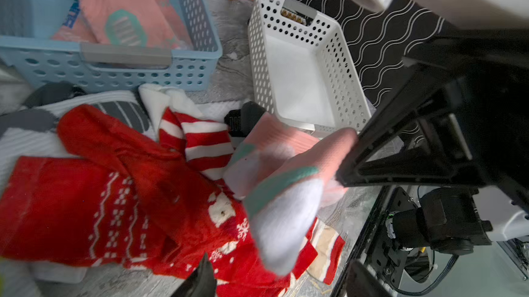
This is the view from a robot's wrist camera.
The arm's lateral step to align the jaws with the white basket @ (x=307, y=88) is 59mm right.
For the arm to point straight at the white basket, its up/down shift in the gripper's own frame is 13mm up.
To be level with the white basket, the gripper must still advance 417mm.
